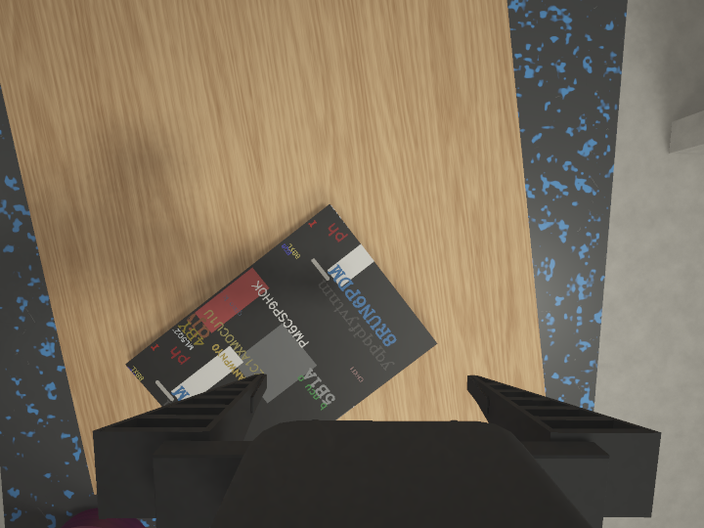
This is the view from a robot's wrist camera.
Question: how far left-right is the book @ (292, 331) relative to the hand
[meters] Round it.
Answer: Looks like 0.05 meters left.

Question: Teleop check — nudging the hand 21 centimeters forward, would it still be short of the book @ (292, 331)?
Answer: no

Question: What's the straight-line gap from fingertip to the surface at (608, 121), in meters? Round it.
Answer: Looks like 0.29 meters.

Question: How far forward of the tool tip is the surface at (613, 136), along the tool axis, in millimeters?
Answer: Approximately 131 millimeters.

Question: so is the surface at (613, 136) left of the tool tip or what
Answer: no

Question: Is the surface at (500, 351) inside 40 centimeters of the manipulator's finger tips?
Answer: yes

